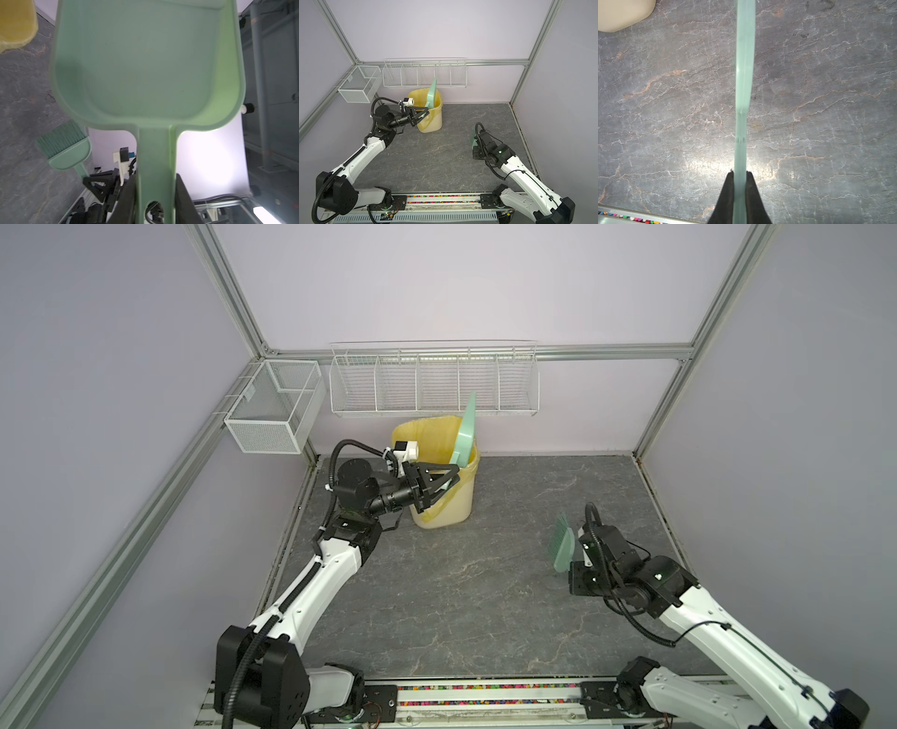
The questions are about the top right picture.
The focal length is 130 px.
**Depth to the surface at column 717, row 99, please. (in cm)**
About 26 cm from the camera.

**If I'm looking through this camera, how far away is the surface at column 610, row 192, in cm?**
The surface at column 610, row 192 sits about 28 cm away.

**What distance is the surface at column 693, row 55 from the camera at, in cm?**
The camera is 26 cm from the surface at column 693, row 55.

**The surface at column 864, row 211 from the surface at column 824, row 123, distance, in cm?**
About 15 cm.

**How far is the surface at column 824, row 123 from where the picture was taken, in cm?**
24 cm.

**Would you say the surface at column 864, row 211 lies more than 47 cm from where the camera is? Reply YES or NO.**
NO

